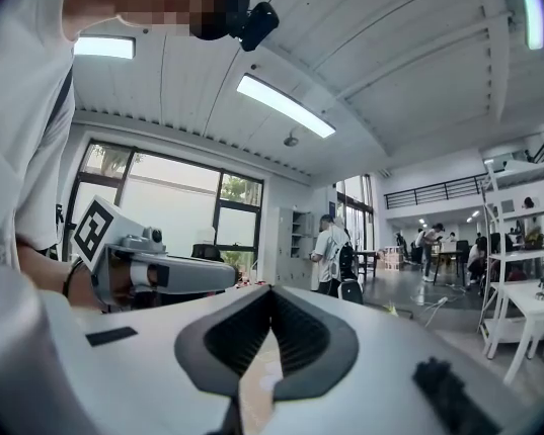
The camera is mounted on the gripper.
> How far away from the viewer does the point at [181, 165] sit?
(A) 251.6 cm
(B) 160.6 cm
A
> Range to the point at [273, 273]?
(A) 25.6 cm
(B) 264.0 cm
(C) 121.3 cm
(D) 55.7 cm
B
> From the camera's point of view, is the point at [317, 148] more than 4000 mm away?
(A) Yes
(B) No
B
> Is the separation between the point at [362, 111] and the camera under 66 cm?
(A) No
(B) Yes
A
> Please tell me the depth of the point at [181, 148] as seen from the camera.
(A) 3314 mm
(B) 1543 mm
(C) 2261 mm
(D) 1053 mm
C
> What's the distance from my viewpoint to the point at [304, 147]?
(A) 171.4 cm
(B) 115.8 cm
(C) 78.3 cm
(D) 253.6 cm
D
